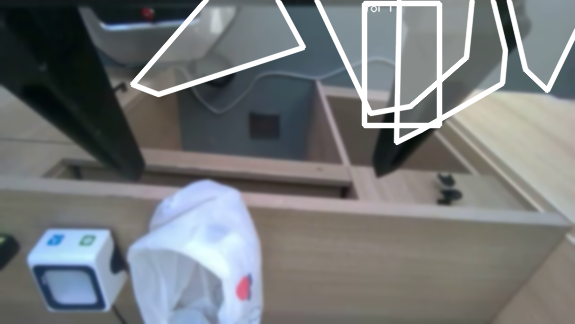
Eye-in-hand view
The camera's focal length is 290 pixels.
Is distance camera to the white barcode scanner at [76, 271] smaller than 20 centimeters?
no

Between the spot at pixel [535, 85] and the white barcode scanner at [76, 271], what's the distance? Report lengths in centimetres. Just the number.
135.3

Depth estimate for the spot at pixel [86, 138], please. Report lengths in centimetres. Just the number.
9.9

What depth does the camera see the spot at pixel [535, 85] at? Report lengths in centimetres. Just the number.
100.5

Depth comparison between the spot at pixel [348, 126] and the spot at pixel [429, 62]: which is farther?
spot at pixel [348, 126]

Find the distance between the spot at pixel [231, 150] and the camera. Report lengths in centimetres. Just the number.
112.9

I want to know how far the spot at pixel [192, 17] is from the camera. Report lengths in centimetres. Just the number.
72.3

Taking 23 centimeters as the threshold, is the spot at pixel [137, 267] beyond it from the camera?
yes

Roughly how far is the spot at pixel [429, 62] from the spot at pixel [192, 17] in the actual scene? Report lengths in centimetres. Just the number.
76.4

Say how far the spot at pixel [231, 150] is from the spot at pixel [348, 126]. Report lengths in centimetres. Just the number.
45.3

